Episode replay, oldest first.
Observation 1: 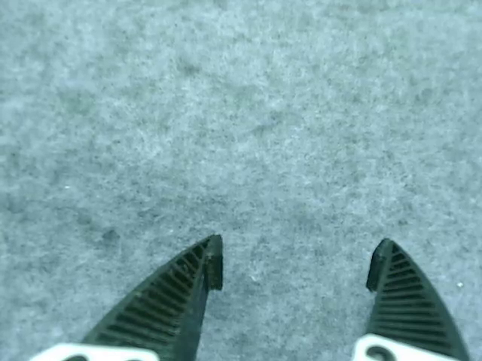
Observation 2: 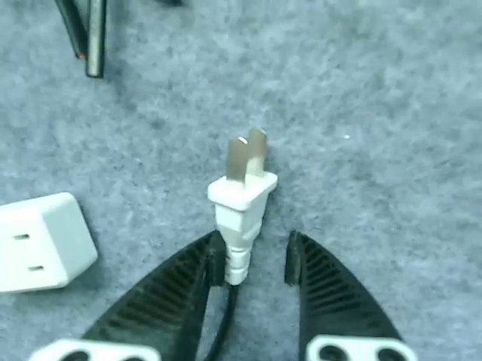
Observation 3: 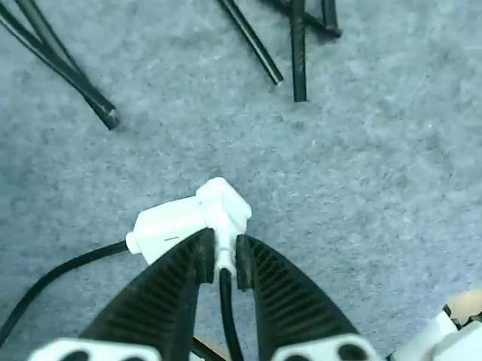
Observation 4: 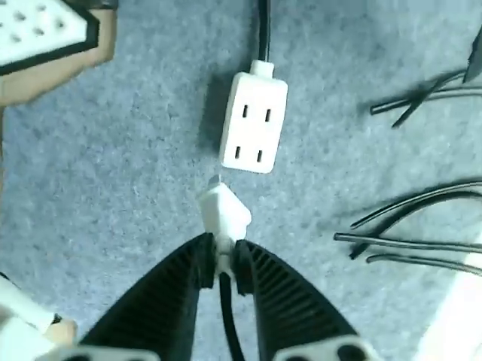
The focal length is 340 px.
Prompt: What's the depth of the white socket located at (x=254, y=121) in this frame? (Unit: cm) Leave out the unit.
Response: 17.3

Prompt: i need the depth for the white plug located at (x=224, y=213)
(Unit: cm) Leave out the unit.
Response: 13.9

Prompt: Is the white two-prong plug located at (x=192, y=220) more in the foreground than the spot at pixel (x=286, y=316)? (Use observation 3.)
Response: no

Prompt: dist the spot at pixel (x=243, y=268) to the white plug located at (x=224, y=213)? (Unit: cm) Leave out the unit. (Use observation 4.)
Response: 3.0

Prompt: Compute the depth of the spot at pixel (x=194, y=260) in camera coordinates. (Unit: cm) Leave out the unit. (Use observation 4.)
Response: 11.0

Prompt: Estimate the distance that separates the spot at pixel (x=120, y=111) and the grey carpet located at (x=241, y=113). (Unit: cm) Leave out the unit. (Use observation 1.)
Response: 4.8

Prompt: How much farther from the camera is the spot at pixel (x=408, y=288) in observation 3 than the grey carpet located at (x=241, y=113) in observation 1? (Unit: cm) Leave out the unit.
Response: 7.8

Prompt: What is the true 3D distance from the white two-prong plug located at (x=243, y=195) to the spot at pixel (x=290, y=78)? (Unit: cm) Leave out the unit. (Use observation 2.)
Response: 4.4

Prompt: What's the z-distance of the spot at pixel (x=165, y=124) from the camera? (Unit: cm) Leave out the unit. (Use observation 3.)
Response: 14.7

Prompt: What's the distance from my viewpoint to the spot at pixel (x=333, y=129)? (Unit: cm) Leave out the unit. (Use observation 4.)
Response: 19.8

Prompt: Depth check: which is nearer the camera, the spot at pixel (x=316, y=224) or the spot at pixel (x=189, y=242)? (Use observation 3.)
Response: spot at pixel (x=189, y=242)

